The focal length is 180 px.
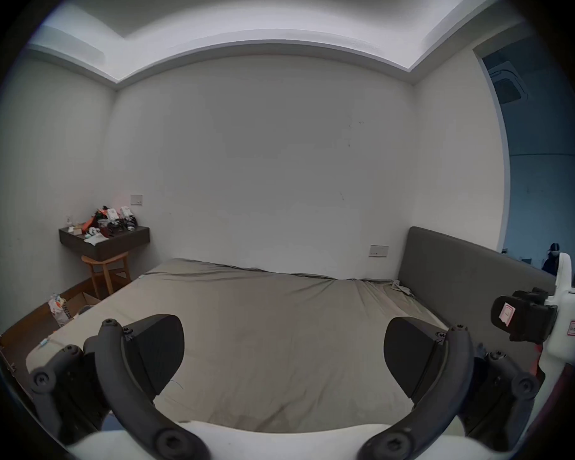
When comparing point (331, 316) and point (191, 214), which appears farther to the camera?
point (191, 214)

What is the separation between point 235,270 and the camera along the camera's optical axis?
4.297ft

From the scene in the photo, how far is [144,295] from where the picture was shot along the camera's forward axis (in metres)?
0.757

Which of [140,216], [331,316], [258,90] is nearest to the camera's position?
[331,316]

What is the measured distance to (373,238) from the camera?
1335 millimetres

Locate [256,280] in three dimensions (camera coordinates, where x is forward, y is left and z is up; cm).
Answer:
(121.6, 21.6, -35.3)

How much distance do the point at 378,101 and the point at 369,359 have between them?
1756mm

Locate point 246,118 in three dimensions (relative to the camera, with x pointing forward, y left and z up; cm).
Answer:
(117.5, 30.6, 84.3)

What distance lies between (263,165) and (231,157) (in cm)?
25.5

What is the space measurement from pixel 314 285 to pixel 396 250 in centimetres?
78.1

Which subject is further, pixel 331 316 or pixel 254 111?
pixel 254 111

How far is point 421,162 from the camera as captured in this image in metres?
1.171

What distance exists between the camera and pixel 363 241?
1342mm

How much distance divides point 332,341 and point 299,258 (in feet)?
2.441

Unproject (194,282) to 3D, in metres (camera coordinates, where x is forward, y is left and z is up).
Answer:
(1.028, 0.602, -0.341)

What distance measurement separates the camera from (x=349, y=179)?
1.254 metres

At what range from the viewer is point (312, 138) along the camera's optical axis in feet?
3.947

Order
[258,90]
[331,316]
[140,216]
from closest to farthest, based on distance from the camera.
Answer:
[331,316] → [258,90] → [140,216]

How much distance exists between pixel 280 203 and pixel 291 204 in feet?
0.265

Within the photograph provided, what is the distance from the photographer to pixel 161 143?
47.01 inches

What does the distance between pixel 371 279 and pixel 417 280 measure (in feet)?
1.338

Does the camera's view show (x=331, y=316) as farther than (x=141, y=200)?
No

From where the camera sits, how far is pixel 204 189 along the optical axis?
1273 millimetres
